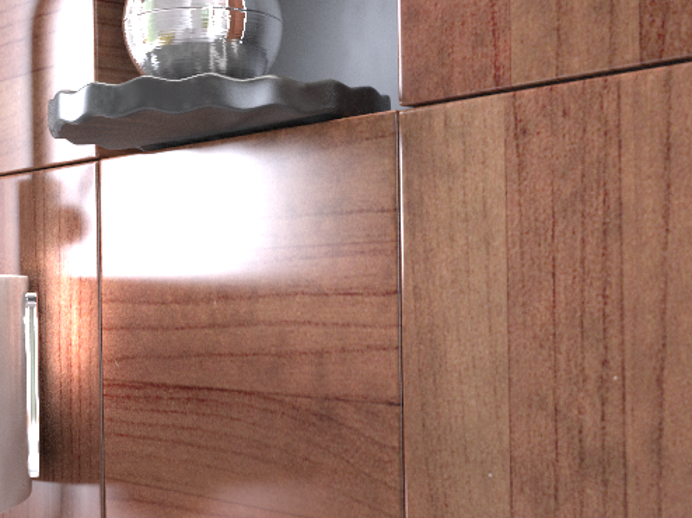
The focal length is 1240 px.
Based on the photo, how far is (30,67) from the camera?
100 centimetres

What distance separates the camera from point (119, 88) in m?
0.71

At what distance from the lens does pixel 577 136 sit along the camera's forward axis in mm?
597

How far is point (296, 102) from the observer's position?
716 mm

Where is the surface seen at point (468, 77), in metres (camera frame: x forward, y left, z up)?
(0.65, -0.06, 0.09)

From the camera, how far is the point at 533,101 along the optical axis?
0.62 meters

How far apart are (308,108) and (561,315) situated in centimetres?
21

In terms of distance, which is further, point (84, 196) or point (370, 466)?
point (84, 196)

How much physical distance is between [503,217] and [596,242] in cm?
6

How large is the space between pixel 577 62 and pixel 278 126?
24 centimetres

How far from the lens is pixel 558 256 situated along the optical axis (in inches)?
23.8

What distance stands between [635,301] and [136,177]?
0.43m

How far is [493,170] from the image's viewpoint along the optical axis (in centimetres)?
64

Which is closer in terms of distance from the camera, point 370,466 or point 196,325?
point 370,466

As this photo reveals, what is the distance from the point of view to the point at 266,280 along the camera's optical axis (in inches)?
30.4

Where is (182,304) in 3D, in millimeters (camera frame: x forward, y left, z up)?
(840, 111, -31)

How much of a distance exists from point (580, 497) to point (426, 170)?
0.19 m

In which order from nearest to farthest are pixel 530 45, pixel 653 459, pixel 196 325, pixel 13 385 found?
1. pixel 653 459
2. pixel 530 45
3. pixel 196 325
4. pixel 13 385

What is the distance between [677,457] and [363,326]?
0.69 feet

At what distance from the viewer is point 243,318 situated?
790 mm

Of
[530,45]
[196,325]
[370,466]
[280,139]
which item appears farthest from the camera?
[196,325]

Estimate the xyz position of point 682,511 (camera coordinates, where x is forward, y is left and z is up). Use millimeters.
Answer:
(553, -150, -113)

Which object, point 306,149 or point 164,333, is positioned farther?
point 164,333
